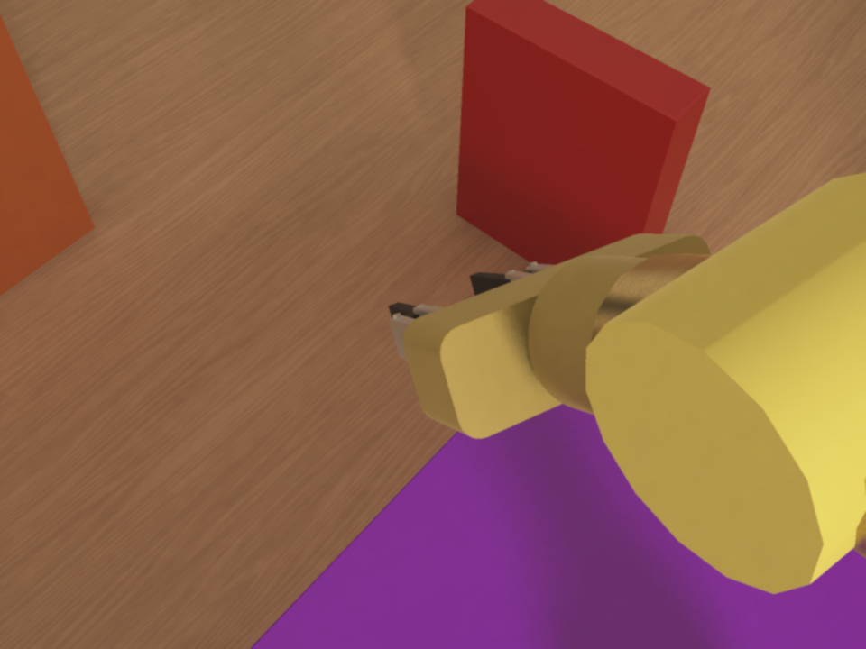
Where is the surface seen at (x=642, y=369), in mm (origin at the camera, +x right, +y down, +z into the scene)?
(65, 14, 289)

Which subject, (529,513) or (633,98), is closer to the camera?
(529,513)

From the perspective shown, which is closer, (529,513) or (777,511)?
(777,511)

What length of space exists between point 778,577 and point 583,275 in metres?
0.149

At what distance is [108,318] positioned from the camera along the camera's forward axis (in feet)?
5.911

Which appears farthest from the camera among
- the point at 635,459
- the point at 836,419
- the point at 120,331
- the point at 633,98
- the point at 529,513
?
the point at 120,331

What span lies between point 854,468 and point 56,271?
1.831m

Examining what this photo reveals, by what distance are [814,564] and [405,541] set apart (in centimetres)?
64.5

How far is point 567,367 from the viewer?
37.8 cm

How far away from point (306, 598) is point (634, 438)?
600 millimetres

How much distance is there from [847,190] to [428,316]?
0.612 feet

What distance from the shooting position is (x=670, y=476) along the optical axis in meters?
0.308

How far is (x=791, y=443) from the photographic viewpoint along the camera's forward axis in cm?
24.7

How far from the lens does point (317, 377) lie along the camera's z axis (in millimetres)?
1733

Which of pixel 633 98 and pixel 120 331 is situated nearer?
pixel 633 98

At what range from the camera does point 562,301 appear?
386 millimetres

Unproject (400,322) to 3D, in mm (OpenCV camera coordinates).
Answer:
(-17, -1, 495)

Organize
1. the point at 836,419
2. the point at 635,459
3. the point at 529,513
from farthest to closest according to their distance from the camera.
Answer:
the point at 529,513
the point at 635,459
the point at 836,419

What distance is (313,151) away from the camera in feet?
6.744

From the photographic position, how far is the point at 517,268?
6.170 ft

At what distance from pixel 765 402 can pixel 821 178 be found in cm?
196.0

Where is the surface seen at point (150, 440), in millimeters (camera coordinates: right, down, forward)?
(-499, 204, 1656)

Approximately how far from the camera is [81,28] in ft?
7.482
